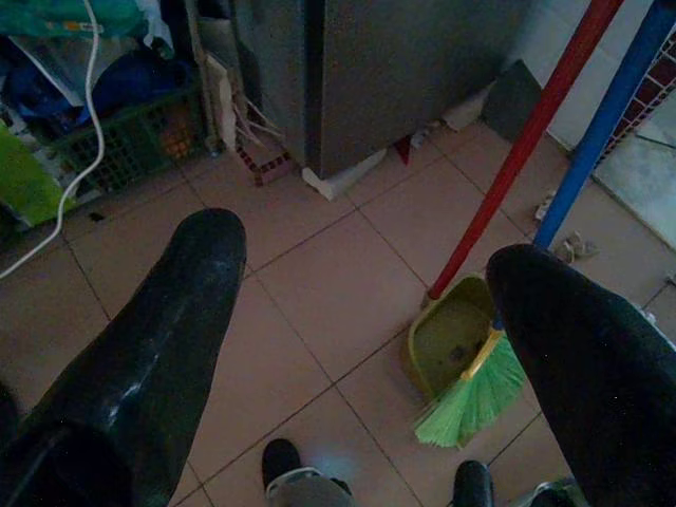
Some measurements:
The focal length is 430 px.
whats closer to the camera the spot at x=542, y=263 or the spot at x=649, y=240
The spot at x=542, y=263 is nearer.
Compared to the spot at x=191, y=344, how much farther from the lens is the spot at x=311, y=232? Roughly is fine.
The spot at x=311, y=232 is 881 mm farther back.
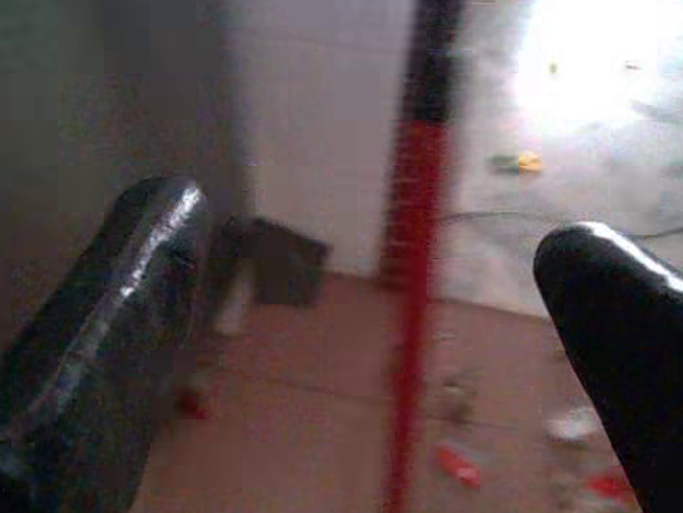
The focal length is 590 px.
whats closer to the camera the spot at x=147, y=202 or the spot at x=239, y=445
The spot at x=147, y=202 is nearer.
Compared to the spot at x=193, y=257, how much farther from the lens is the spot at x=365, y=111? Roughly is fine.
The spot at x=365, y=111 is 856 mm farther back.
